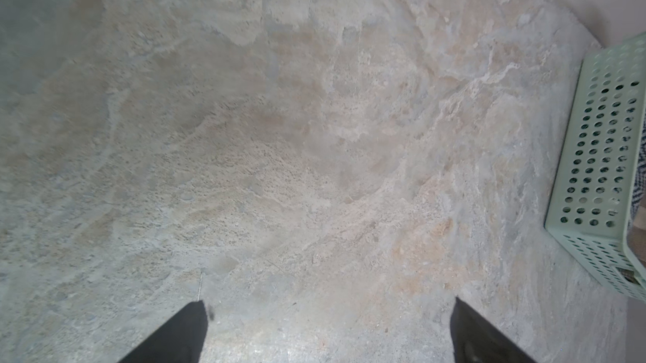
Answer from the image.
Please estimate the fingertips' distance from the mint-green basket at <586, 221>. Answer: roughly 406 mm
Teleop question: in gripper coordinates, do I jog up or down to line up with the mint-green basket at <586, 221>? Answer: down
